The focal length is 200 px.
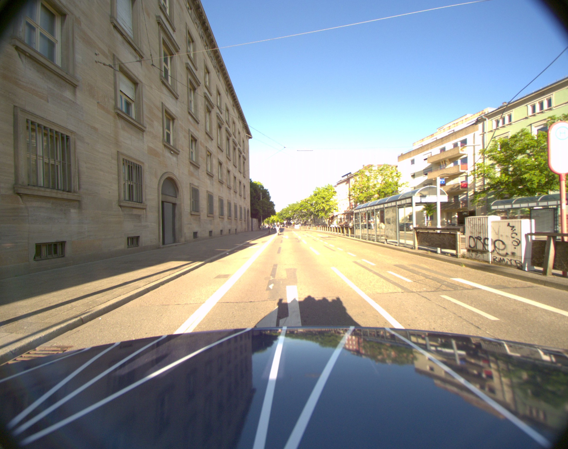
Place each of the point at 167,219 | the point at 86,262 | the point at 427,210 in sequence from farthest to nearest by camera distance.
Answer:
1. the point at 427,210
2. the point at 167,219
3. the point at 86,262

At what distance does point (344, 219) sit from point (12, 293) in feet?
219

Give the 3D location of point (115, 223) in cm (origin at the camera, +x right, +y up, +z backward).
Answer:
(-741, 16, -873)

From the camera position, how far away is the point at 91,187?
7666 mm

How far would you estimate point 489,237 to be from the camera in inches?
236

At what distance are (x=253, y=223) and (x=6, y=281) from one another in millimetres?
43539

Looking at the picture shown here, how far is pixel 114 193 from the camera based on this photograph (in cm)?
873

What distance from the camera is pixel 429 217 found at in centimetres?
3219

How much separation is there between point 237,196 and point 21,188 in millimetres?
25117

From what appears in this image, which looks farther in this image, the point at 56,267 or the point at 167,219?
the point at 167,219

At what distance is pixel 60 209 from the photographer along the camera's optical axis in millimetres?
6585

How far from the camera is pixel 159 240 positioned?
11.6 meters

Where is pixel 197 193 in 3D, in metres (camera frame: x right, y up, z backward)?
(-7.36, 2.76, -16.75)

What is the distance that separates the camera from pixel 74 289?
16.7ft

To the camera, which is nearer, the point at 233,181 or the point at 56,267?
the point at 56,267

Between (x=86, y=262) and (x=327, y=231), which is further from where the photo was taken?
(x=327, y=231)

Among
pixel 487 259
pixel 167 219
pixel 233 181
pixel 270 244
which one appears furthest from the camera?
pixel 233 181

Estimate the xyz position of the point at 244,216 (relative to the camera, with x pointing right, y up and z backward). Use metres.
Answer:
(-7.19, 1.89, -35.53)

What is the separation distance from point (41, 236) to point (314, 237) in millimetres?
19891

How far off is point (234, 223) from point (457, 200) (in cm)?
3532

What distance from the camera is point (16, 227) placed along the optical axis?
18.1 feet

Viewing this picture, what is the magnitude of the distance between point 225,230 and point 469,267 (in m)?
22.2

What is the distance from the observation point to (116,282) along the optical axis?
18.6ft
